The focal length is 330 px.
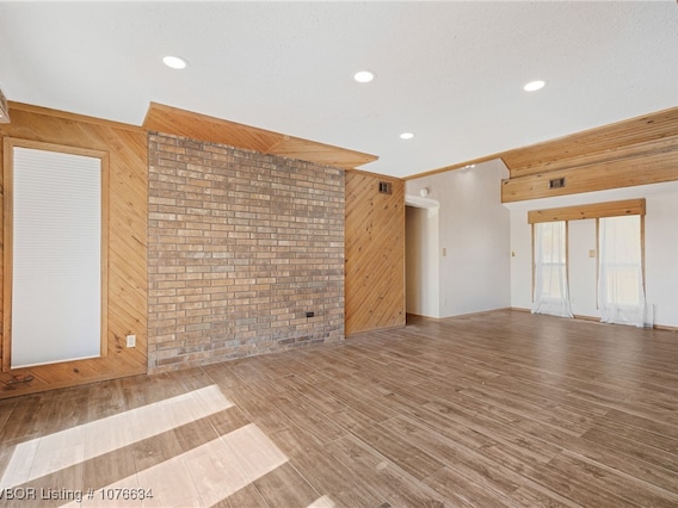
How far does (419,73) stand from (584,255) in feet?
20.7

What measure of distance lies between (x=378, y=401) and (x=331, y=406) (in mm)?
412

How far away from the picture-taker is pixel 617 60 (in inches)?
89.0

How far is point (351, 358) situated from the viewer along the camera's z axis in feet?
13.4

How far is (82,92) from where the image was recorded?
283 cm

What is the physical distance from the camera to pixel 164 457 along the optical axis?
207 centimetres

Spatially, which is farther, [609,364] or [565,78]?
[609,364]

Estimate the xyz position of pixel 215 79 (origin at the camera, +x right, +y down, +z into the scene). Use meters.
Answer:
(-0.94, -1.34, 2.58)

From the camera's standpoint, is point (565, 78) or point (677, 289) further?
point (677, 289)

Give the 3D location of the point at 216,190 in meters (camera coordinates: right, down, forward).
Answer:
(-1.44, -0.75, 3.96)

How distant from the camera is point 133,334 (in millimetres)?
3495

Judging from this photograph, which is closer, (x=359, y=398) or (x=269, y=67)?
(x=269, y=67)

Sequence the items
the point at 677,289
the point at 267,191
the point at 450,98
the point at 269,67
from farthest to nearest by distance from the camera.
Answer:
the point at 677,289
the point at 267,191
the point at 450,98
the point at 269,67

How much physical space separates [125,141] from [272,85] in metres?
1.88

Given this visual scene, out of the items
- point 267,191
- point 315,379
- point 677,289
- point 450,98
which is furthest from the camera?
point 677,289

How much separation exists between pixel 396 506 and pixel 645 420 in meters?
2.17

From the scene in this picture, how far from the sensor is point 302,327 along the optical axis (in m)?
4.65

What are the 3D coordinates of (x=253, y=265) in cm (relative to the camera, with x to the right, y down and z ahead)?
(-107, 14, 424)

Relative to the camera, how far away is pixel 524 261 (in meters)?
7.72

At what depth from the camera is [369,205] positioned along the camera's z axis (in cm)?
548

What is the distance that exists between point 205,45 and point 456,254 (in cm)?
589

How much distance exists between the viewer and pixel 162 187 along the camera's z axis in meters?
3.65

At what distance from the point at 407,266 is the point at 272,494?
5854 millimetres
